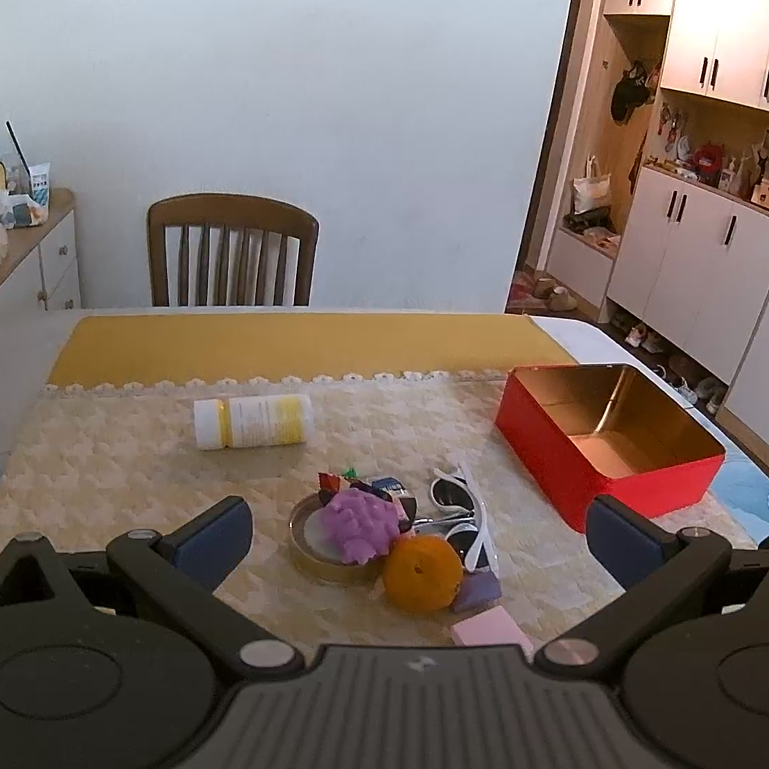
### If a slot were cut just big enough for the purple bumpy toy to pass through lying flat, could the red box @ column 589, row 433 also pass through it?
no

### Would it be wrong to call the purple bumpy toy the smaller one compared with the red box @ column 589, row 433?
no

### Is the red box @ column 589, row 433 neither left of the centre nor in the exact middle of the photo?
yes

